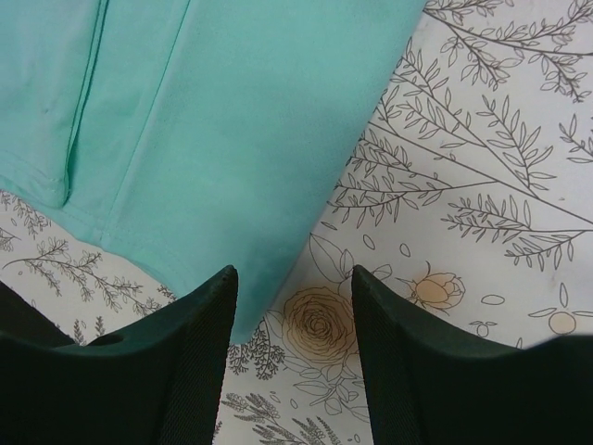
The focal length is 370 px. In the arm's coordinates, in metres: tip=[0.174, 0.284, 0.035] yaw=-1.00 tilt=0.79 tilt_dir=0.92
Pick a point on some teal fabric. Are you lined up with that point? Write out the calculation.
Teal fabric: at (227, 111)
Going straight down, the gripper lands at: (309, 261)
Gap right in the picture ≈ -0.039 m
Gap up in the picture ≈ 0.069 m
Picture right, in the arm's axes = (cos(yaw), sin(yaw)) = (cos(-1.00), sin(-1.00)) = (0.540, -0.841)
Picture up, in the arm's axes = (-sin(yaw), cos(yaw)) = (0.841, 0.540)
Move = gap right × picture right + gap up × picture up = -0.039 × (0.540, -0.841) + 0.069 × (0.841, 0.540) = (0.037, 0.070) m
New position = tip + move = (0.174, 0.284) + (0.037, 0.070) = (0.211, 0.354) m
Length of the move = √(0.037² + 0.070²) = 0.079 m
Lined up (within 0.02 m)? 0.079 ≥ 0.02, so no
